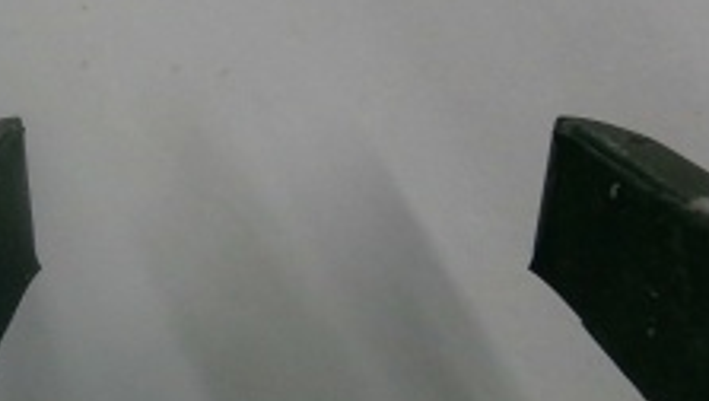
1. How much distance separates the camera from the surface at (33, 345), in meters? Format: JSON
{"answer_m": 0.120}
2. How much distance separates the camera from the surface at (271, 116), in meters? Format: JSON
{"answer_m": 0.139}
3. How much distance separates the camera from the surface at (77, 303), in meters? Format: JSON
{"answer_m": 0.123}
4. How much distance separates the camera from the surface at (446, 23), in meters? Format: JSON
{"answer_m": 0.151}
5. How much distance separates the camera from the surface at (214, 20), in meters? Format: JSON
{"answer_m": 0.143}
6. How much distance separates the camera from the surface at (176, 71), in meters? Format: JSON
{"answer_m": 0.138}
